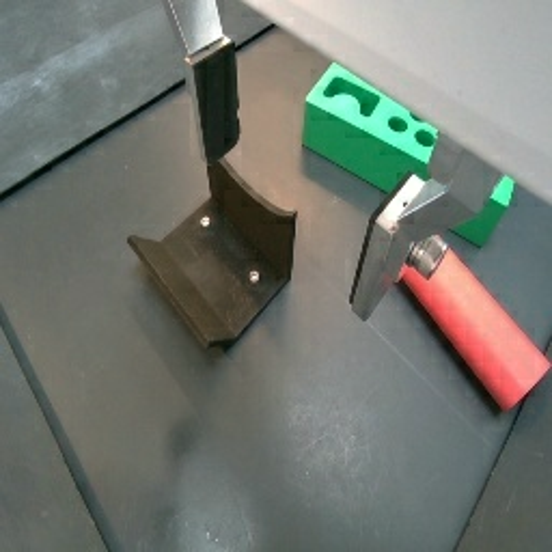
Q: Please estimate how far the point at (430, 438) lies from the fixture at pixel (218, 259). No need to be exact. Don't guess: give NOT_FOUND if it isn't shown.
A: 0.23 meters
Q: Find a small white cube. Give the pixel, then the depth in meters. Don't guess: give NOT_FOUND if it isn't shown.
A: NOT_FOUND
